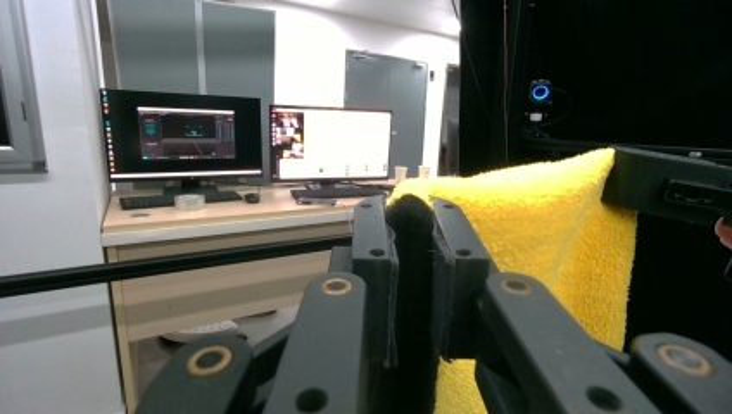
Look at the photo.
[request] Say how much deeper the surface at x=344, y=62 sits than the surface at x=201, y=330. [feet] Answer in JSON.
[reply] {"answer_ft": 9.3}
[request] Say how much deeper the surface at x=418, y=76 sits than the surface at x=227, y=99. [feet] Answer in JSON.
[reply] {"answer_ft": 11.8}
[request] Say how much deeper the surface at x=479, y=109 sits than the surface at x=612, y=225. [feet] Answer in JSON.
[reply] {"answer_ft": 4.2}
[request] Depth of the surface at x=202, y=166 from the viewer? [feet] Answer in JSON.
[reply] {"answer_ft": 5.3}
